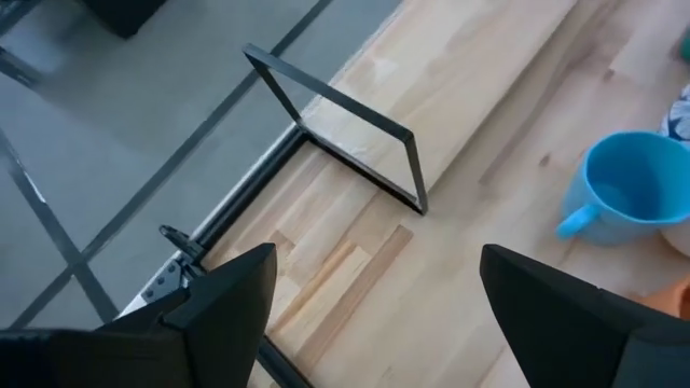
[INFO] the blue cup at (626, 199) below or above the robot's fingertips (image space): above
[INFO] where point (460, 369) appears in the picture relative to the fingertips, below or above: below
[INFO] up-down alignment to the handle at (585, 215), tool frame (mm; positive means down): 61
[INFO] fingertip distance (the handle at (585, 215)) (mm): 270
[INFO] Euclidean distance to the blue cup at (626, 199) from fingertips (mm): 377
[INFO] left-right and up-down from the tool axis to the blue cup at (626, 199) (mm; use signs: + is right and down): (280, 70)
